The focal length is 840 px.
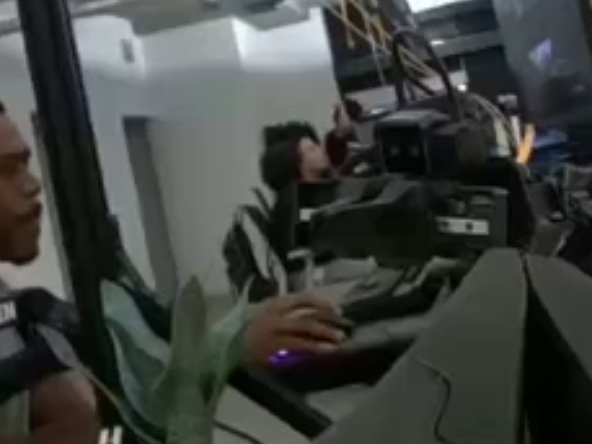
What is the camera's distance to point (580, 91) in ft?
3.636

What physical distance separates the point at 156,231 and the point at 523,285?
5418mm

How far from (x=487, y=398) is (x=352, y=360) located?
3.629 ft

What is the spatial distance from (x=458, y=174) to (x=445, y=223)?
7.9cm

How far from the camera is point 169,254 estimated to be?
17.941ft

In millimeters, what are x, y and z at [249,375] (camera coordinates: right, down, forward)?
(-36, 136, 787)

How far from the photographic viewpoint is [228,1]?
211.20 inches

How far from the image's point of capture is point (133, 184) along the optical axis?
212.52 inches

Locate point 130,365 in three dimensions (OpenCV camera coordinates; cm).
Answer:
(-12.8, 11.4, 72.9)

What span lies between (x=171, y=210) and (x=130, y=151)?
1.466ft

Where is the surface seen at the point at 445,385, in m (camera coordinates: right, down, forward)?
(0.013, 0.013, 0.069)

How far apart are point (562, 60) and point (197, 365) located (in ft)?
2.408

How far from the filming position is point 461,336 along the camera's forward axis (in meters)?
0.079

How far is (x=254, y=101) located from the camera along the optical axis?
17.632 feet

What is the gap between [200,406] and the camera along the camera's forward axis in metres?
0.702

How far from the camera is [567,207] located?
0.928 m

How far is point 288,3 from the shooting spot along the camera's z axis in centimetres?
531.4
